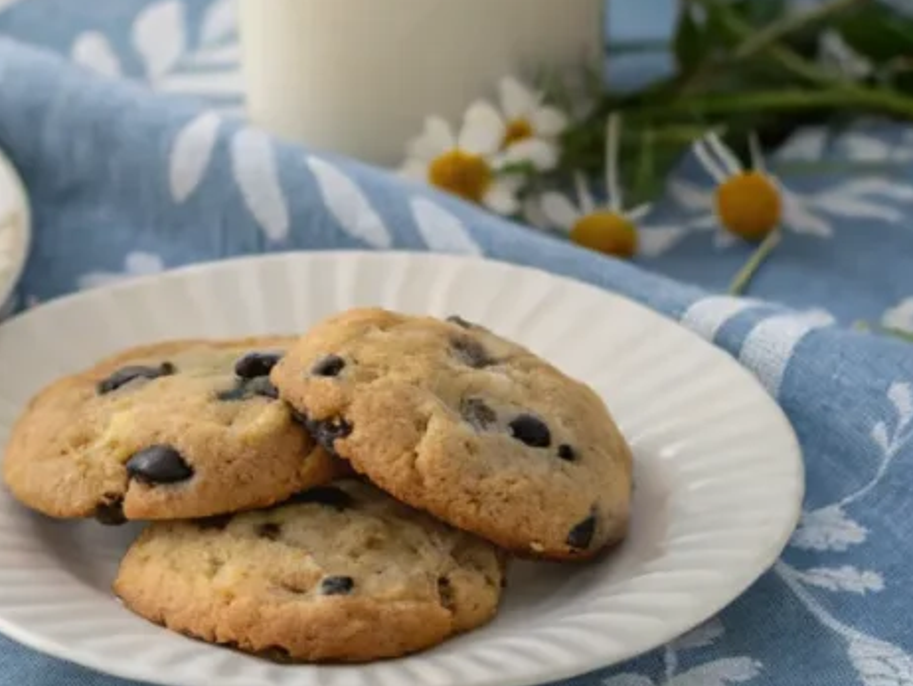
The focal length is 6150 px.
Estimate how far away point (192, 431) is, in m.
0.954
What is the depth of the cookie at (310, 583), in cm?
93.8
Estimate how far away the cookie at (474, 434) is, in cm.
94.6
